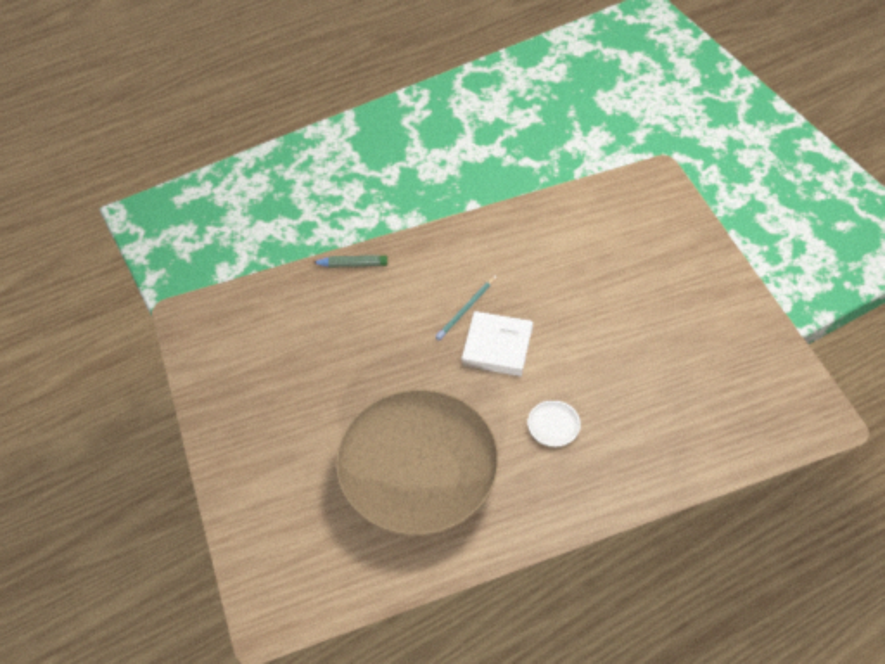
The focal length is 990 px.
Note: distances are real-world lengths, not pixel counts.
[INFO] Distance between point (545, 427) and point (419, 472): 14 cm
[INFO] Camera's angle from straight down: 36 degrees
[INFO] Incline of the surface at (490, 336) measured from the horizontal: 1 degree
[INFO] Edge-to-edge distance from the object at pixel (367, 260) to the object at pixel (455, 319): 10 cm
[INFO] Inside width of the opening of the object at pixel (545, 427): 5 cm
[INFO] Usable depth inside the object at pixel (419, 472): 4 cm
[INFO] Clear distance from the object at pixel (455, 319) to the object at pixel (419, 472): 9 cm
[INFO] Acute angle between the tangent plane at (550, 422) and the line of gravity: 90 degrees
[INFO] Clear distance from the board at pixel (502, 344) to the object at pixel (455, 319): 1 cm
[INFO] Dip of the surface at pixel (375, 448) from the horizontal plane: 28 degrees
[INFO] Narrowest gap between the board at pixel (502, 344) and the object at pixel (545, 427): 4 cm
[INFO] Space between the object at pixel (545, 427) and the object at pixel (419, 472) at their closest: 5 cm
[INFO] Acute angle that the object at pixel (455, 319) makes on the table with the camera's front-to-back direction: 40 degrees
